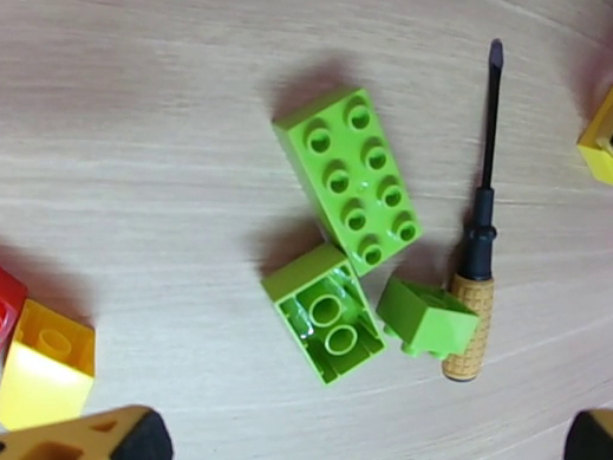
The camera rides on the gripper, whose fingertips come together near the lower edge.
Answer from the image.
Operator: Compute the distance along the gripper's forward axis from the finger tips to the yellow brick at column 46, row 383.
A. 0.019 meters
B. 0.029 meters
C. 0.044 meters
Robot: B
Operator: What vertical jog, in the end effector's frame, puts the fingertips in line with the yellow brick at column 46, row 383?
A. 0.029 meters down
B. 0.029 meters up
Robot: A
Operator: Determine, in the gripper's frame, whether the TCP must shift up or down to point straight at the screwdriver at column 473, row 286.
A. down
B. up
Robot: A
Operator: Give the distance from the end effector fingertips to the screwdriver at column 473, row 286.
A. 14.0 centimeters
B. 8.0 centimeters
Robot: A
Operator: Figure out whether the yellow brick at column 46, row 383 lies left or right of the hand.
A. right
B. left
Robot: B
